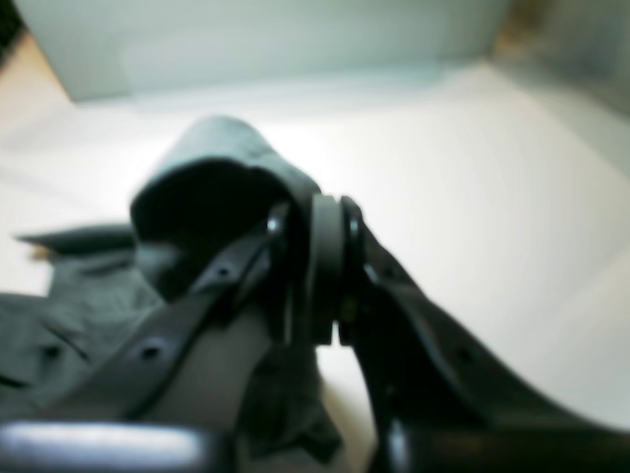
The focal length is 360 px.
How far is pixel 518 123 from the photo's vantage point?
53.0cm

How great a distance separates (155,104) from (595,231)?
2.171 feet

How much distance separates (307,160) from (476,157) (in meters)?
0.23

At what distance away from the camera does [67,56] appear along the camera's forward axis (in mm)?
538

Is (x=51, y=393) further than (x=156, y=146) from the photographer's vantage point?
No

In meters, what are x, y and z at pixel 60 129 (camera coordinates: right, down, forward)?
(-0.426, -0.178, 0.585)

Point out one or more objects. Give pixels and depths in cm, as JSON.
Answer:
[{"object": "pale grey-green wall", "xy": [249, 39], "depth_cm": 55.3}]

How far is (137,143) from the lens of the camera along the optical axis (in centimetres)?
54.3

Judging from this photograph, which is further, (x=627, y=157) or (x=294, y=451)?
(x=627, y=157)

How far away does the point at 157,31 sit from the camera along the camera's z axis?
1.722 ft

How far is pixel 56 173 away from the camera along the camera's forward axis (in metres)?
0.52

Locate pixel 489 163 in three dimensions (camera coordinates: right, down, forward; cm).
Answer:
(23.4, -9.7, 48.3)

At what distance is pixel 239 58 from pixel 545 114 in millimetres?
480

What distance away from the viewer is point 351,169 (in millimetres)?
486

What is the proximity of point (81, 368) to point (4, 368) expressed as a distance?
8.0cm

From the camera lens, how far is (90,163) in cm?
52.2

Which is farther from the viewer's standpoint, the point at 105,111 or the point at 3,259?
the point at 105,111

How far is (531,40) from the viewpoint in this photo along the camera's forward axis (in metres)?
0.68
